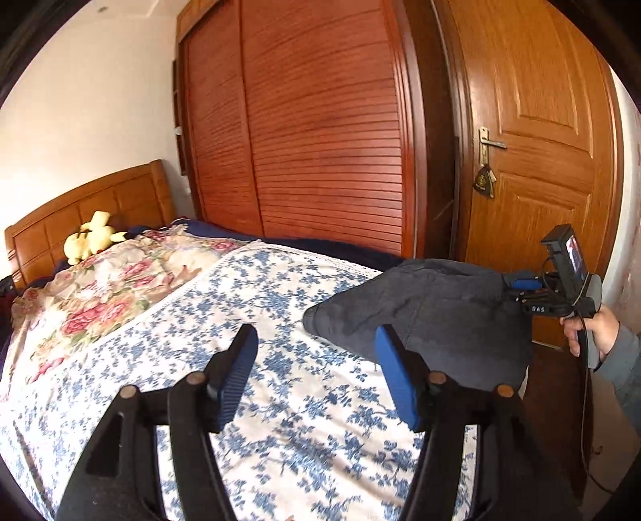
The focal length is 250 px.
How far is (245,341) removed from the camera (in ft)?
0.354

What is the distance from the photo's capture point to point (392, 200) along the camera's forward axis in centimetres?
68.7

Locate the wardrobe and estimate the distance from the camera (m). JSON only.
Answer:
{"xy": [321, 140], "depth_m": 0.745}

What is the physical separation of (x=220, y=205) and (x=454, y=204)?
1260mm

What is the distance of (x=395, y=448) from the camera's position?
10.77 inches

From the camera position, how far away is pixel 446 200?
0.860 meters

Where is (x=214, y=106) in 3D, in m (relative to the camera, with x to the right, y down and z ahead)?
(-0.562, -0.858, 1.026)

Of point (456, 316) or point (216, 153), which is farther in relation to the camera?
point (216, 153)

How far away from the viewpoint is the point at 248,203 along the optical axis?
113.5cm

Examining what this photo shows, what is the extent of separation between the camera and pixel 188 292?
0.724 metres

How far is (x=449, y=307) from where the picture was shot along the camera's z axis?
0.387m

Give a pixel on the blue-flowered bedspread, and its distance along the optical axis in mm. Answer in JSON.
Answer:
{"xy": [168, 349], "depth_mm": 514}

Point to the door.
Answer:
(537,160)

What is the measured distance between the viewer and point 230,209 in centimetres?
127.5

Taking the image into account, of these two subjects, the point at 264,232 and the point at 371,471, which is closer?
the point at 371,471

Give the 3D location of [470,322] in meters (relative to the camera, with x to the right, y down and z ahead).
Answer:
(0.251, 0.093, 0.343)

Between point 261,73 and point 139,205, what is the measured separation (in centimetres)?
132.2

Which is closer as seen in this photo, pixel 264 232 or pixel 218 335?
pixel 218 335

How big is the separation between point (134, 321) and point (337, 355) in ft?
2.116

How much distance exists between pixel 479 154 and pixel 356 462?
46.36 inches
